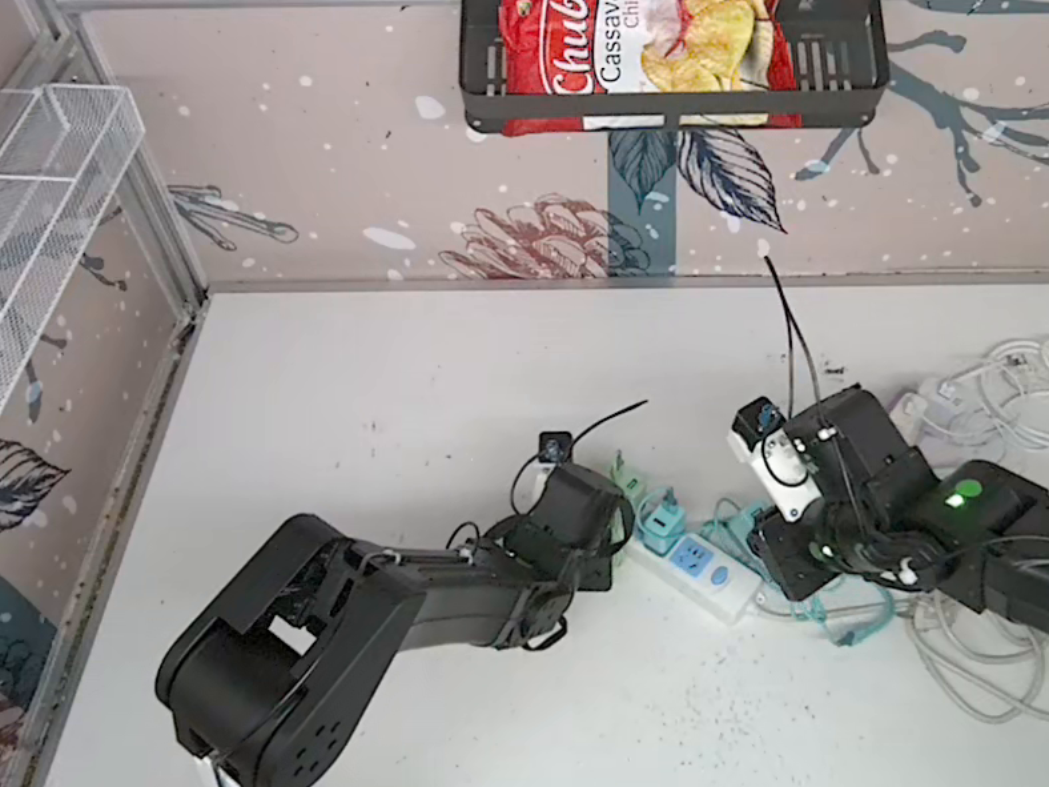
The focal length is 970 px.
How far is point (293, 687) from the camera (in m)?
0.493
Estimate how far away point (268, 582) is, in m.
0.531
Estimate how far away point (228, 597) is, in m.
0.527
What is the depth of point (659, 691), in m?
0.898
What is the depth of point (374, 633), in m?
0.505
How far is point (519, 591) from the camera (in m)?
0.691
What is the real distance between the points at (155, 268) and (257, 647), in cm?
85.6
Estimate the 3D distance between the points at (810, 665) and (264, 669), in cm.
57.2
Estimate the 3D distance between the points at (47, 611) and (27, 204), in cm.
40.8
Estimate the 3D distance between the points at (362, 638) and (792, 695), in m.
0.523
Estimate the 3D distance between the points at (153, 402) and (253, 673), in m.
0.797
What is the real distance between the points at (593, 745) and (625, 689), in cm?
5.8
